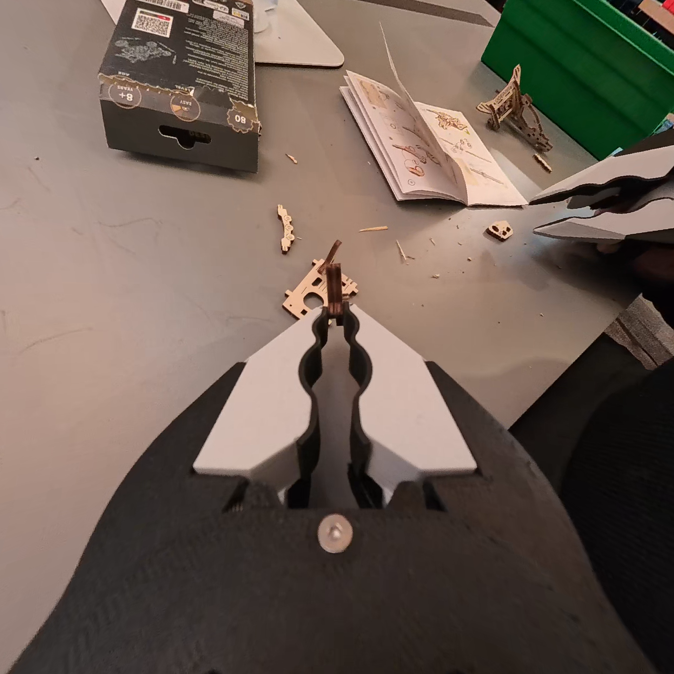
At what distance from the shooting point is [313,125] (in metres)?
0.26

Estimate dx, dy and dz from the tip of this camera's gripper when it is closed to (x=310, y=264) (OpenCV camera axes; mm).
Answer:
(-18, -35, 44)

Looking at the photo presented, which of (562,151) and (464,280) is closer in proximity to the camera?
(464,280)

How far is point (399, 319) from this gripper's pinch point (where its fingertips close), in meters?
0.06

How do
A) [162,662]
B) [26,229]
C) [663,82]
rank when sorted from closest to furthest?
1. [162,662]
2. [26,229]
3. [663,82]

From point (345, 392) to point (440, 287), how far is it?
12.1 centimetres

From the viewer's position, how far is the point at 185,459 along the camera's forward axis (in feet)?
0.21

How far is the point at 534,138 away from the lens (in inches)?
15.26

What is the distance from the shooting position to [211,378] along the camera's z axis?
14.6 centimetres

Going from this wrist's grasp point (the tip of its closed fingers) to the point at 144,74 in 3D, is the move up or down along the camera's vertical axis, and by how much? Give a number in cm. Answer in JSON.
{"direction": "up", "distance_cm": 15.5}

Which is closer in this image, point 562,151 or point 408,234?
point 408,234

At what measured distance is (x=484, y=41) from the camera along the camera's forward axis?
1.758ft

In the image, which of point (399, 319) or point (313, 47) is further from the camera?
point (313, 47)

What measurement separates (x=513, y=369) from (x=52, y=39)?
425 mm

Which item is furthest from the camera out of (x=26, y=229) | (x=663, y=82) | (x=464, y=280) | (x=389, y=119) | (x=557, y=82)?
(x=557, y=82)

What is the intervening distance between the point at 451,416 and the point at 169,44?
1.000 feet

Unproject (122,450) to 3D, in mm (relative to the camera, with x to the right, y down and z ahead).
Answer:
(-93, 49, 123)

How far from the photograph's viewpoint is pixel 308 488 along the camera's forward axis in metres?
0.14

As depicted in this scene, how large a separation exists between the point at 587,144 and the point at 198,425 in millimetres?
653

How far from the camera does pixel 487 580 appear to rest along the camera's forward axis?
0.04 metres

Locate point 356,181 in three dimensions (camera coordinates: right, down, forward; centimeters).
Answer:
(1.7, -13.7, 24.8)

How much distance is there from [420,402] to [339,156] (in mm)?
254

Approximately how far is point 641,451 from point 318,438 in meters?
0.19

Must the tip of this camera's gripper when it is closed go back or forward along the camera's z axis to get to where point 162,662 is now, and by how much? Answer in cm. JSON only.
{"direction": "back", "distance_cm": 11.5}

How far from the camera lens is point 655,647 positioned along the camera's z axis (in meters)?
0.11

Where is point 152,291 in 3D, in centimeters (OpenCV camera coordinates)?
(-10.2, -2.5, 15.6)

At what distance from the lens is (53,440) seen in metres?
0.12
